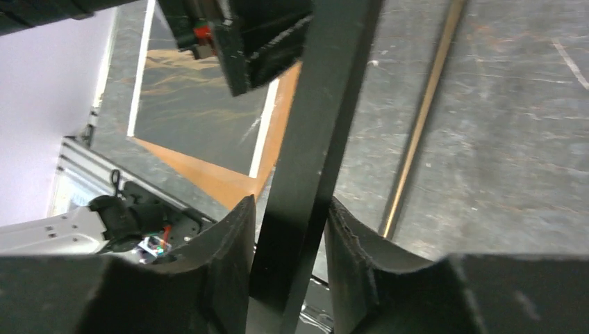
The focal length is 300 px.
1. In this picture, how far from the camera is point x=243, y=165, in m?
0.506 m
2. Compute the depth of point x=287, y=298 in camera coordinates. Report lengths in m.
0.116 m
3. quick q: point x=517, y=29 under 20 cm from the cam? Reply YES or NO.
NO
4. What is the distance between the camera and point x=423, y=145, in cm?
40.4 cm
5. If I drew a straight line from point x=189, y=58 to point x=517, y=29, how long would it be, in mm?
488 mm
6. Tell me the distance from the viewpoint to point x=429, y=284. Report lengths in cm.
3.7 cm
